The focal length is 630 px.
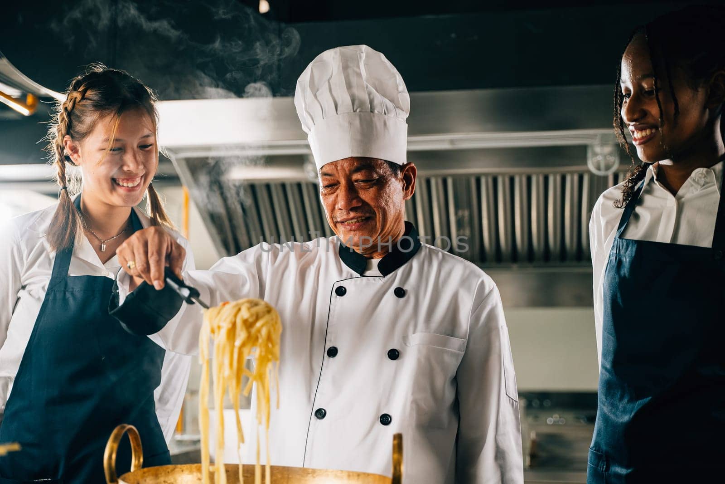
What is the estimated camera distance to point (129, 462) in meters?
2.00

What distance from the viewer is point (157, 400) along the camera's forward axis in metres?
2.12

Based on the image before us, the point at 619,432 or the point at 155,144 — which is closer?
the point at 619,432

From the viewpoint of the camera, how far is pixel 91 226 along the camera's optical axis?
6.89 ft

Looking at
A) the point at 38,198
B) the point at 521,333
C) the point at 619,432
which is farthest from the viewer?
the point at 521,333

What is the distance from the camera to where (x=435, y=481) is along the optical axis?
1.87 metres

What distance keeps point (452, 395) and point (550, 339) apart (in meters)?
2.65

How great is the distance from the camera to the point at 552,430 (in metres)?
3.83

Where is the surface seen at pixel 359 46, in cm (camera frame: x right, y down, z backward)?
(-1, -63, -206)

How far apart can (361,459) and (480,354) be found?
0.47 meters

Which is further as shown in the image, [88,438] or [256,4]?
[256,4]

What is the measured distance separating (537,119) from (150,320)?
64.7 inches

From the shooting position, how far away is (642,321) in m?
1.82

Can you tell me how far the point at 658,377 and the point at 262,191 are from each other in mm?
2198

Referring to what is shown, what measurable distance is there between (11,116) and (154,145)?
1.72 feet

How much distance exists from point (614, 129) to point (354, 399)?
1458 mm

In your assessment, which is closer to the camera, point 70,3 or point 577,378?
point 70,3

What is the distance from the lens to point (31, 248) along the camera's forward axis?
6.75 feet

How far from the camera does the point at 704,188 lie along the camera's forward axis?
1886 mm

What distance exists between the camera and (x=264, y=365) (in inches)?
61.1

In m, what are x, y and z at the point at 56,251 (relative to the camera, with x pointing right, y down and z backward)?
(-0.99, 0.03, -2.05)

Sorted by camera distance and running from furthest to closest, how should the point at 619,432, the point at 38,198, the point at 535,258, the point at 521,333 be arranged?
the point at 521,333
the point at 535,258
the point at 38,198
the point at 619,432

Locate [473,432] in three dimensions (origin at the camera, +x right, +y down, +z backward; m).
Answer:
(0.34, 0.58, -1.92)
